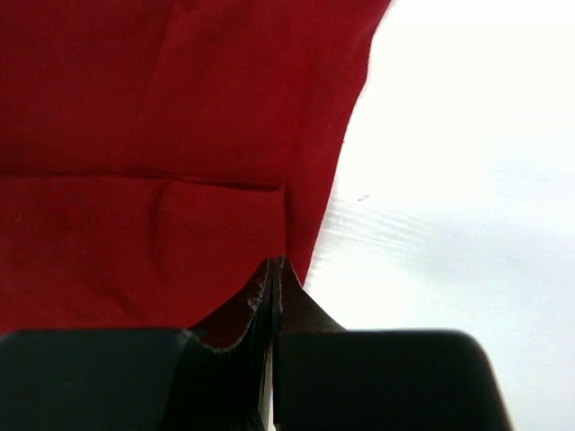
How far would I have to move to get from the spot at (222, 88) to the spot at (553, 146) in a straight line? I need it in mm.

156mm

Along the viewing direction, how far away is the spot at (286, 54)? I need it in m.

0.150m

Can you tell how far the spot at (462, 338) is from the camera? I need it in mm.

34mm

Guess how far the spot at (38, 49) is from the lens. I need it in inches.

5.7in

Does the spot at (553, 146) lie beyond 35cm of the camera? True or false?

false

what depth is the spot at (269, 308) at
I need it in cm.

9.2cm

